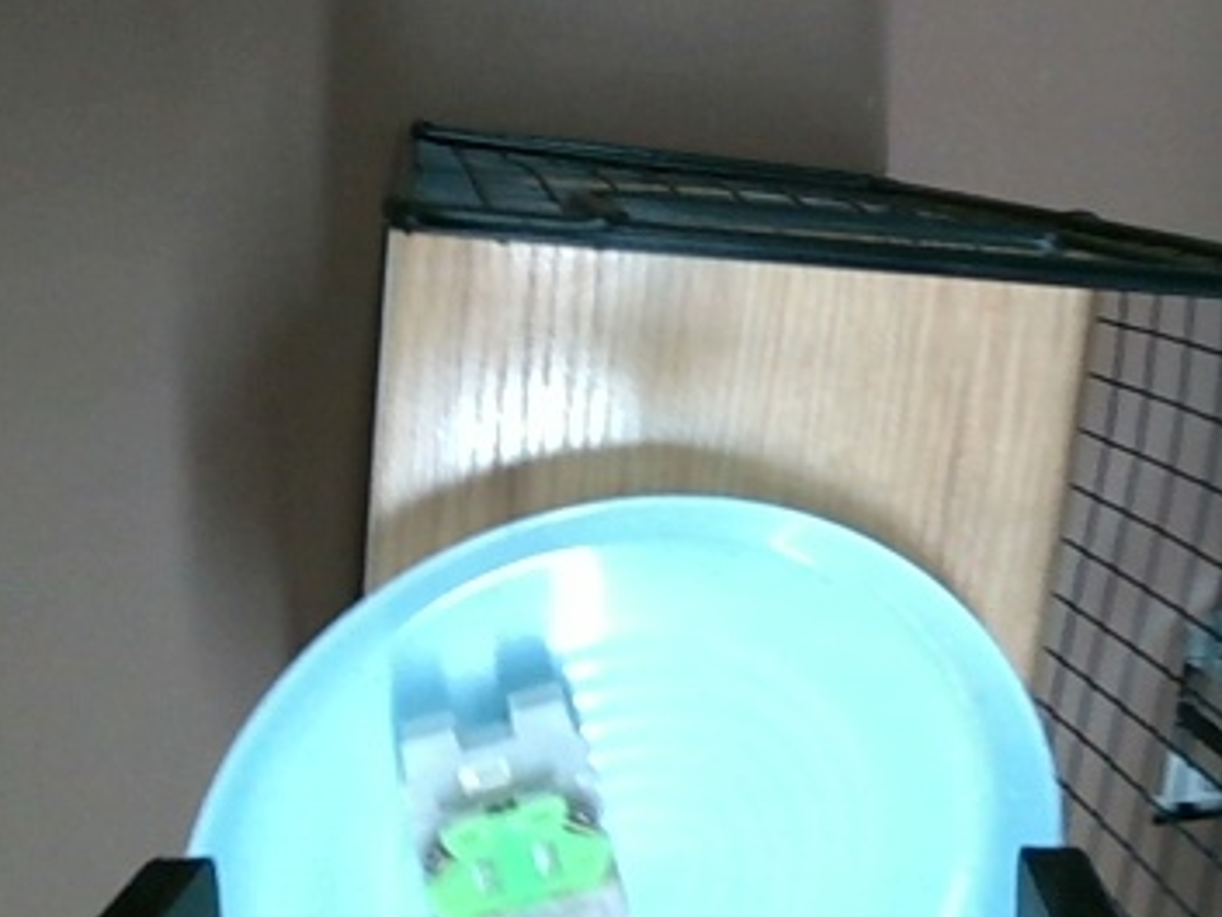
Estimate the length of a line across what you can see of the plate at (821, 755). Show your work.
Actual size ≈ 17.7 cm
Edges: (196, 844), (1022, 844)
Size in pixels = 1022 − 196 = 826 px
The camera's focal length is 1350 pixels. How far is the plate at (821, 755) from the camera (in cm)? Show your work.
Distance = focal length × actual size ÷ size in pixels = 1350 × 17.7 ÷ 826 = 28.9 cm
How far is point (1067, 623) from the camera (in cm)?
49.4
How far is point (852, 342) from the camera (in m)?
0.288
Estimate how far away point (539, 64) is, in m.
0.417
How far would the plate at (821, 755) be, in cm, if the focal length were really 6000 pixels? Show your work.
Distance = focal length × actual size ÷ size in pixels = 6000 × 17.7 ÷ 826 = 128.6 cm
